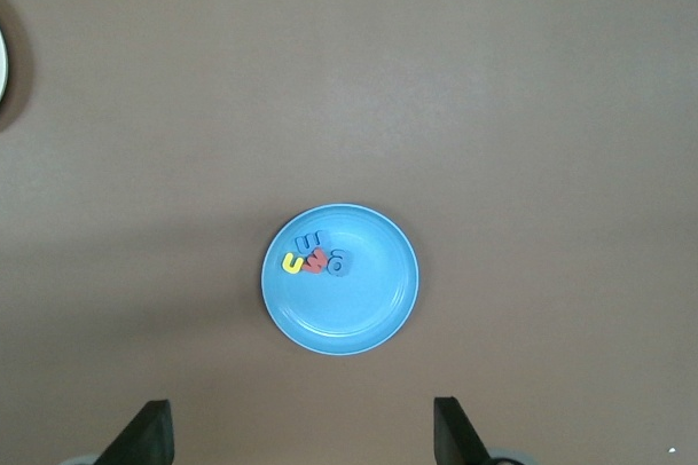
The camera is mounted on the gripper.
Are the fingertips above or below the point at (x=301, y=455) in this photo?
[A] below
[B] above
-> [B] above
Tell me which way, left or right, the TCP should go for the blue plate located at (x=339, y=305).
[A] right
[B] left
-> [A] right
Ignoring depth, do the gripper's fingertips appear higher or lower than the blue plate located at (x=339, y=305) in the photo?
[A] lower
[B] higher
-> [A] lower
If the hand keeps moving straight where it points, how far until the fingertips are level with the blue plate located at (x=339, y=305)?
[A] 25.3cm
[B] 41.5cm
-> [B] 41.5cm
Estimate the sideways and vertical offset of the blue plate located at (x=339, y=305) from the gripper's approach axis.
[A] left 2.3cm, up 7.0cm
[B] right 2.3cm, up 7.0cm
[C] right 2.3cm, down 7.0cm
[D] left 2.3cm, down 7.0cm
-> [C] right 2.3cm, down 7.0cm
